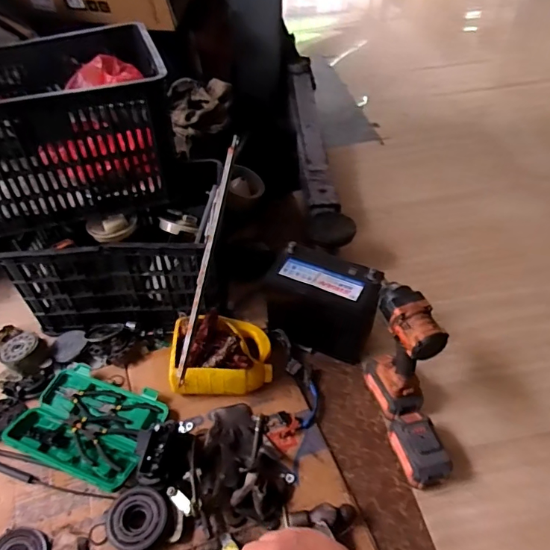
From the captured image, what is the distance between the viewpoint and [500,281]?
129.2cm

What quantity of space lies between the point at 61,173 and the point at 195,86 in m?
0.725

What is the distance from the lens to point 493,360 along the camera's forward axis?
1.075 meters

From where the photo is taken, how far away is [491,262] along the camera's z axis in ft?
4.384

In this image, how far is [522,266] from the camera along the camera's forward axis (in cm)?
132.7

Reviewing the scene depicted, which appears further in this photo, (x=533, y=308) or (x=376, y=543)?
(x=533, y=308)

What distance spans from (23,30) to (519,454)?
199.9cm

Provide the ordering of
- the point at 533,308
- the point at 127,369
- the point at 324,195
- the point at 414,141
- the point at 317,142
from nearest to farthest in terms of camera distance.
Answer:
the point at 127,369, the point at 533,308, the point at 324,195, the point at 317,142, the point at 414,141

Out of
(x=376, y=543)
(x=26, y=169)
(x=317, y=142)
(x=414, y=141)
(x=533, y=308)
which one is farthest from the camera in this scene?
(x=414, y=141)

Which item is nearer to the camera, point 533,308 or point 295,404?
point 295,404

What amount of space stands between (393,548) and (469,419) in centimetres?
33.3

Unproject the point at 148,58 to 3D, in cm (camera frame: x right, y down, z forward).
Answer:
(-28.8, -47.8, 106.9)

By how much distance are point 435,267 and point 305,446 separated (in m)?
0.648

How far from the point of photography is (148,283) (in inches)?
43.32

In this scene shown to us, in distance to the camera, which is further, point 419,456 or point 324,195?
point 324,195

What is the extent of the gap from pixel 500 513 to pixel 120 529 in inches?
28.14

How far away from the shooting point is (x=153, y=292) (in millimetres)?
1111

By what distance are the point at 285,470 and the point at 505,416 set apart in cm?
48.2

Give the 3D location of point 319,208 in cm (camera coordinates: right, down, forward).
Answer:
(12.3, -18.6, 138.2)

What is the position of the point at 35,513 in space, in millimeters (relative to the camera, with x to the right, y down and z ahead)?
(-474, 471, 849)

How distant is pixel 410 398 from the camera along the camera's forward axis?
3.147ft

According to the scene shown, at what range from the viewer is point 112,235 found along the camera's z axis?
3.662 feet

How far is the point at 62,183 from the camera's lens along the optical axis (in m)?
1.013
